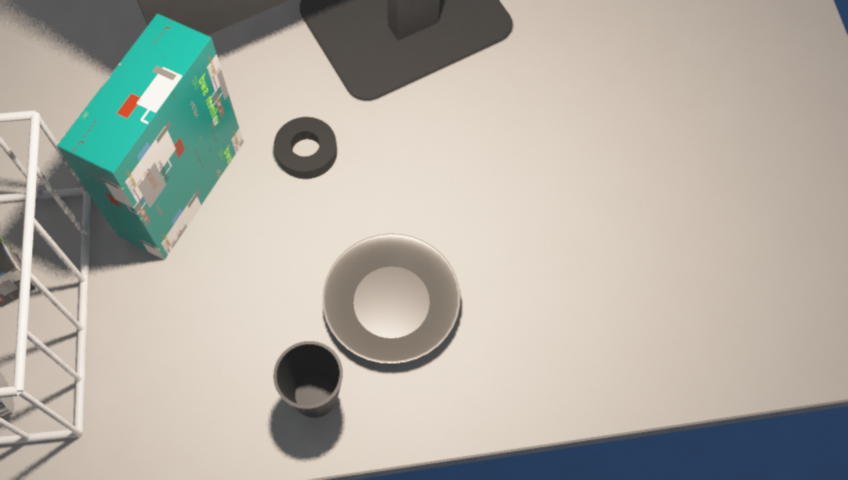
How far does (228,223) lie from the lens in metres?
1.030

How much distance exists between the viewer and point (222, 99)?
971mm

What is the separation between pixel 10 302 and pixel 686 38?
823 millimetres

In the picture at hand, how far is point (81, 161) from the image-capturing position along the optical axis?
84.5 cm

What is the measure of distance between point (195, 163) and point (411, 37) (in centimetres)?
30.9

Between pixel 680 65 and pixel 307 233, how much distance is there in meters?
0.486

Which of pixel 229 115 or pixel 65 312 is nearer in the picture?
pixel 65 312

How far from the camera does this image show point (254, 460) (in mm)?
928

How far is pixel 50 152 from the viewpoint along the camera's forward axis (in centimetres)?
106.2

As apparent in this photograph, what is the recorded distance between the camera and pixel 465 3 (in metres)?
1.143

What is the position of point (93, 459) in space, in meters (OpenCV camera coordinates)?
(-0.323, 0.215, 0.925)

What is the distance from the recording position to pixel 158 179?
0.916m

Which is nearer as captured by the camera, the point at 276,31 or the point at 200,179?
the point at 200,179

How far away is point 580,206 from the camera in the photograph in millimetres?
1047

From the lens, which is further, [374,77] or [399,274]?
[374,77]

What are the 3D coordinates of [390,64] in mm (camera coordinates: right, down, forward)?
(-39, -205, 1106)

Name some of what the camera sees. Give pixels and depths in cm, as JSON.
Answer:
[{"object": "plate", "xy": [391, 298], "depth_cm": 99.5}, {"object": "box", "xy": [156, 136], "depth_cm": 87.5}]

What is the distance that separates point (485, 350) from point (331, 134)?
29.6 cm
